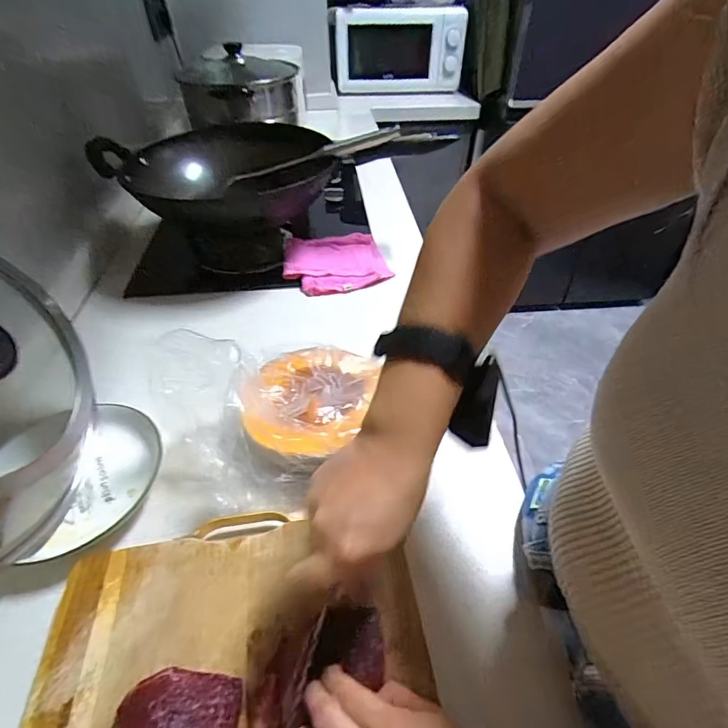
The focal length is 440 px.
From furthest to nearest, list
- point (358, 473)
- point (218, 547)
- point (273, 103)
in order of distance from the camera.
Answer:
point (273, 103) > point (218, 547) > point (358, 473)

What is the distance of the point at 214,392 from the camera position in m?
0.775

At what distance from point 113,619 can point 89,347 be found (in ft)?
1.491

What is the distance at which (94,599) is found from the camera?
357 mm

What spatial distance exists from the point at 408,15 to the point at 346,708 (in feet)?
6.118

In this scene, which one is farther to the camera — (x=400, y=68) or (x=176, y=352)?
(x=400, y=68)

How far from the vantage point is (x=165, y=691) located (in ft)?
0.961

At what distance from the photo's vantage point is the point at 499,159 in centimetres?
29.8

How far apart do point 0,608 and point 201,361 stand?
17.20 inches

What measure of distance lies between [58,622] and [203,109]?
3.311 feet

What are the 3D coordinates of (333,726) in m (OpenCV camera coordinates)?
(-0.018, 0.215, 0.260)

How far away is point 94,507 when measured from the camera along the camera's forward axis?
1.438 ft

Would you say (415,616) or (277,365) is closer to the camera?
(415,616)

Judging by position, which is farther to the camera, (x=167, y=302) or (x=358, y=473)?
(x=167, y=302)

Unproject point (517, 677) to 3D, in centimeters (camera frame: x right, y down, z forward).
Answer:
(11.7, 24.1, 33.6)

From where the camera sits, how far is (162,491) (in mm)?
450

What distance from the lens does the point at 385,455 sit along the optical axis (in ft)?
0.924

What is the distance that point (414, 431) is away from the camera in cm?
28.9

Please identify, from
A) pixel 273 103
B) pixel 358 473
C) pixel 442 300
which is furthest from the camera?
pixel 273 103

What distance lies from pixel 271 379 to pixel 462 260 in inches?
10.91

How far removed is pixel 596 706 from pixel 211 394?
0.665 meters

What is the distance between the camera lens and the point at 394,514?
272mm

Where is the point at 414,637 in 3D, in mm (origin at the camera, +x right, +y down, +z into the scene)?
(39, 210, 338)
